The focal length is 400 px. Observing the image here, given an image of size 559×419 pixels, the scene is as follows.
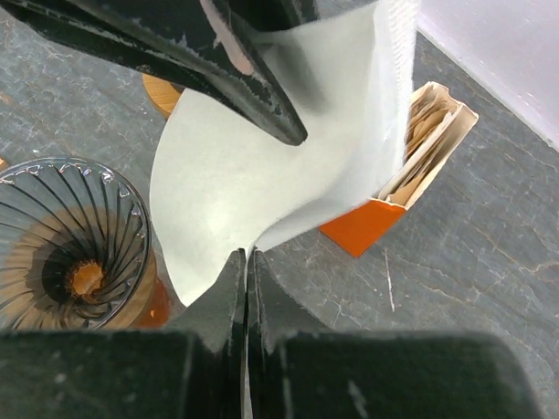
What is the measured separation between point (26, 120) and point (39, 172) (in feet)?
0.94

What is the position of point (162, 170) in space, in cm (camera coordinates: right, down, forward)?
(-5.2, -1.7, 17.2)

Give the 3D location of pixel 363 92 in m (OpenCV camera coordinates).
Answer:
(0.024, -0.034, 0.115)

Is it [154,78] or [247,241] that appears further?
[154,78]

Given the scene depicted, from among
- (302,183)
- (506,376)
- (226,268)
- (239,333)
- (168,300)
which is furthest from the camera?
(168,300)

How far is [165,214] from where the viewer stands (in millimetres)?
177

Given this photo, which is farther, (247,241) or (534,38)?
(534,38)

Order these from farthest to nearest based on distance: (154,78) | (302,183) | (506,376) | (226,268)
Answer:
(154,78) > (302,183) > (226,268) > (506,376)

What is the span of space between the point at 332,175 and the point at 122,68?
1.492ft

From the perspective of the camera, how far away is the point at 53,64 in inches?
18.96

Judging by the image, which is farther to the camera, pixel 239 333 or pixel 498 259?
pixel 498 259

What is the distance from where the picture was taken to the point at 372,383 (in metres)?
0.03

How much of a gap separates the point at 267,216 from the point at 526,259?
1.428ft

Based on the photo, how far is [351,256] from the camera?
1.439ft

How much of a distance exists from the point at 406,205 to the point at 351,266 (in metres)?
0.13

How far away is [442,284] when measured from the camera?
0.44 metres

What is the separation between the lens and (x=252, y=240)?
0.15 meters

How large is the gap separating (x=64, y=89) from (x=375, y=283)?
43.5 centimetres

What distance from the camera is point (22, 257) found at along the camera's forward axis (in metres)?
0.23

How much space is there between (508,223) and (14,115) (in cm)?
60.2

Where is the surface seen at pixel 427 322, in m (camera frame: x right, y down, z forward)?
(0.153, 0.119, 0.422)

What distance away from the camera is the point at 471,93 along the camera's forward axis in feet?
1.86

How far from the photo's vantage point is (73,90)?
1.544 ft
